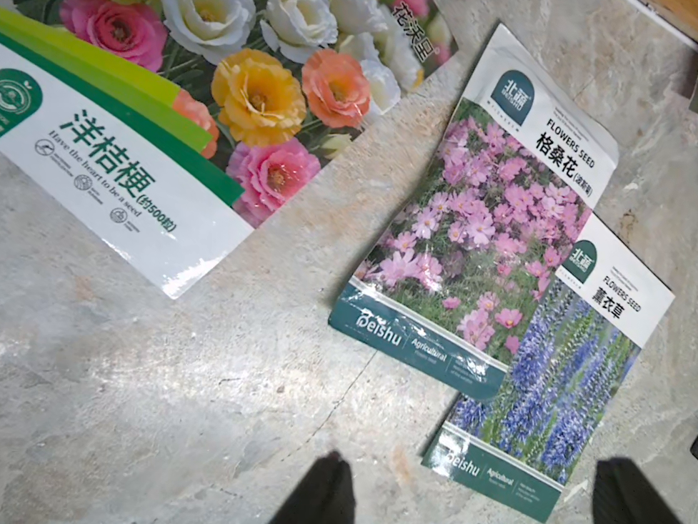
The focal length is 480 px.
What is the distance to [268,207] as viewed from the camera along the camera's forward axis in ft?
0.77

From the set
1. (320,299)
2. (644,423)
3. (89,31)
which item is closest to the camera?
(89,31)

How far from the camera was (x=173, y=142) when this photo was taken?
0.22 meters

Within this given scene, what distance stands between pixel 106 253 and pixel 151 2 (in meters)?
0.10

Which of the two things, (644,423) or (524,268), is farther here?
(644,423)

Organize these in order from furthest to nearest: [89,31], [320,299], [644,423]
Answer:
1. [644,423]
2. [320,299]
3. [89,31]

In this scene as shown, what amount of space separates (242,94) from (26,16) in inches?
2.87

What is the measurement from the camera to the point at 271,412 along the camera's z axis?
0.26 metres

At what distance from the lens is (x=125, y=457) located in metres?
0.25

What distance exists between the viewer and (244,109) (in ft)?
0.73

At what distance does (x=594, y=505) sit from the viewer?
0.09 meters

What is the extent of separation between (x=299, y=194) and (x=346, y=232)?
1.12 inches

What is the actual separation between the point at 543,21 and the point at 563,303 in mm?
159

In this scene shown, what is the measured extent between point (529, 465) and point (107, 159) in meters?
0.28

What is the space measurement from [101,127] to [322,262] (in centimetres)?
10.2

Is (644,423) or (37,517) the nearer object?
(37,517)

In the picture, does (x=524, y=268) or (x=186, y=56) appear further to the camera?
(x=524, y=268)

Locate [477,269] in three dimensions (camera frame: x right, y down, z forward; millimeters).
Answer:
(72, 4, 261)

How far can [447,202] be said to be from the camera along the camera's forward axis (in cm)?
24.7

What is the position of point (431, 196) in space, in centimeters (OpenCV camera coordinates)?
(4.3, -3.1, 24.2)

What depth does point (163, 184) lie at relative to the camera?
8.85 inches

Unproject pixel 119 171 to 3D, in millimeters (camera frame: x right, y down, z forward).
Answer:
(-88, -36, 221)

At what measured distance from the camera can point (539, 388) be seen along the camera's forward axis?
296mm
